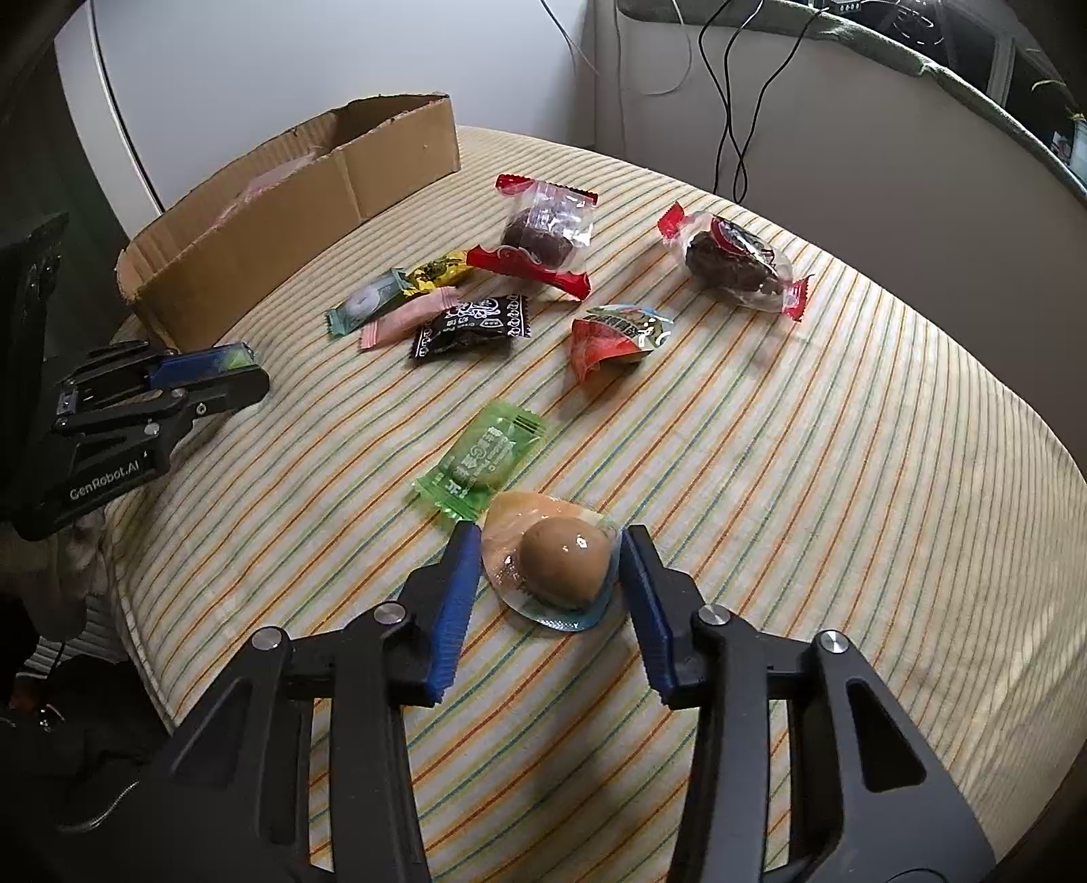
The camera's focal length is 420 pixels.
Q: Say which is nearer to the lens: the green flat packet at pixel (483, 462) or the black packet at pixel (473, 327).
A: The green flat packet
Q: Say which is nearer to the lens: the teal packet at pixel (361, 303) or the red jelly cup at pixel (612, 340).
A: The red jelly cup
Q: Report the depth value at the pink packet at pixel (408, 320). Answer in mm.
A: 174 mm
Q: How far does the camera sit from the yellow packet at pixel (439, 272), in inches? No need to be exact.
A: 7 in
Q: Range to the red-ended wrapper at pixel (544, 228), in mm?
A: 166 mm
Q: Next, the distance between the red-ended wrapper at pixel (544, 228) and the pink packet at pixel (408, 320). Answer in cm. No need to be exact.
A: 7 cm
